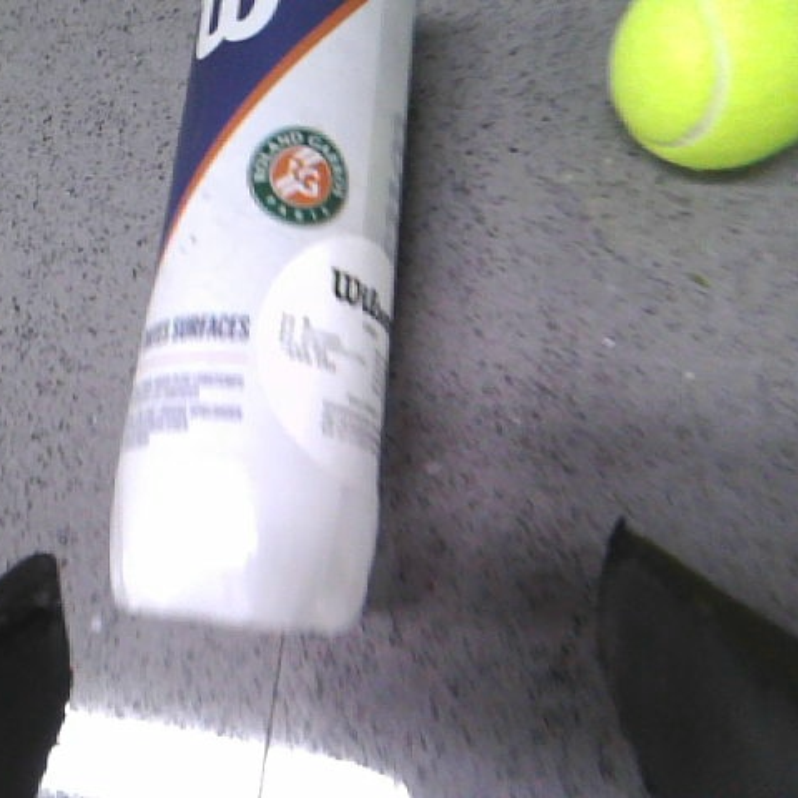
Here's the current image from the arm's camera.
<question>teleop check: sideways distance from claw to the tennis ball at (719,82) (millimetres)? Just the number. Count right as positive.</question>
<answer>+111</answer>
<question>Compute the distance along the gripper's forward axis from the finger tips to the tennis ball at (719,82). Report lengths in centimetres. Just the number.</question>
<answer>15.5</answer>
